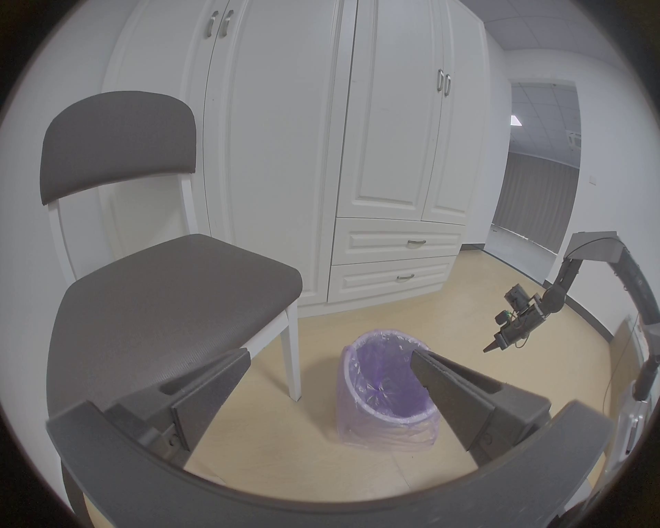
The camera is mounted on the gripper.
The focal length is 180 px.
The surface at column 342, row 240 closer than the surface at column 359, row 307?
Yes.

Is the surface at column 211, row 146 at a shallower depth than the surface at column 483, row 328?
Yes.

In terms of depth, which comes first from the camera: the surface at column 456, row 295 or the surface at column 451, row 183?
The surface at column 451, row 183.

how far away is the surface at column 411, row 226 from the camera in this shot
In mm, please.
706 mm.

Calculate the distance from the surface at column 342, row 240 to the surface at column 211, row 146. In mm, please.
504 mm.

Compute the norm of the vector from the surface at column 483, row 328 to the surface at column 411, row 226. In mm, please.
704 mm.

